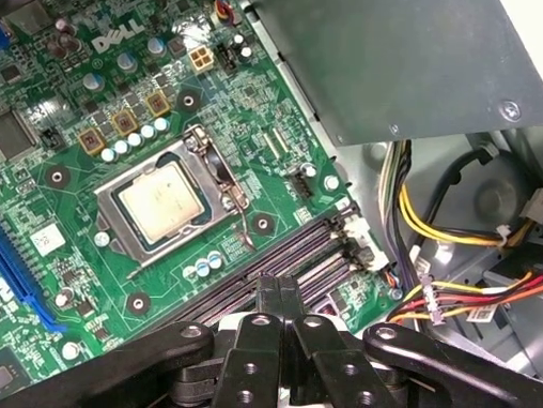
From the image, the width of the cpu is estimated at 3.3 cm.
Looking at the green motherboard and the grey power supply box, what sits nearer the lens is the grey power supply box.
